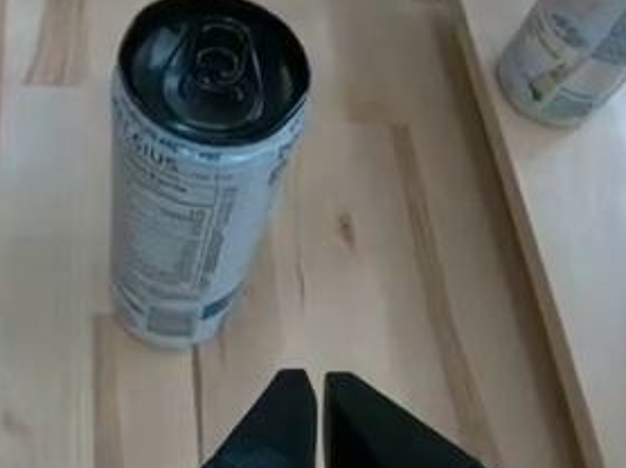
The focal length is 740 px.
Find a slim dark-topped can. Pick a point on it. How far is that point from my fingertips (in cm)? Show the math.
Where the fingertips would meet: at (336, 409), depth ≈ 10.9 cm
Slim dark-topped can: at (210, 77), depth ≈ 20.5 cm
Ahead = object depth − fingertip depth = 20.5 − 10.9 = 9.6 cm
Right of the fingertips ≈ -2.6 cm
Down from the fingertips ≈ -7.6 cm
Total distance = √(ahead² + right² + down²) = √(9.6² + (-2.6)² + (-7.6)²) = 12.5 cm
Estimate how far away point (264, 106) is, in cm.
20.4
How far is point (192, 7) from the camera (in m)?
0.212
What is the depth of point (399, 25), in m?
0.448
